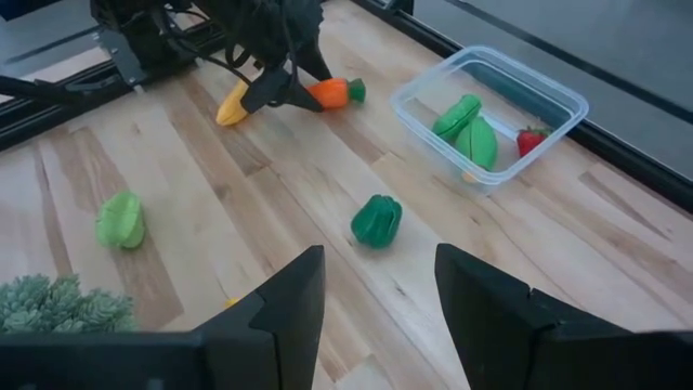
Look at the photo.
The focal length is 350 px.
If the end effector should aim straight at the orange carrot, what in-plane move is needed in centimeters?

3.3 left, 2.2 up

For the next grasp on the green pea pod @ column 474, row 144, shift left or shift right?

right

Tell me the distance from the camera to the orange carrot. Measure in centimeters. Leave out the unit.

48.8

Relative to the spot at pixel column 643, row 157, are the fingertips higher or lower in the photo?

lower

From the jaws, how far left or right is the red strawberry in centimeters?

20.5 right

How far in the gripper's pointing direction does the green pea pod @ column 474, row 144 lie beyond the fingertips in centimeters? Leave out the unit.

29.3

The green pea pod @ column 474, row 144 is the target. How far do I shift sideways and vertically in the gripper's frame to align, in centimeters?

13.0 right, 2.7 down

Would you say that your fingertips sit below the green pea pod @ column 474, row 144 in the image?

yes

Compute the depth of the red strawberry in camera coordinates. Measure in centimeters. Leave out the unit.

41.4

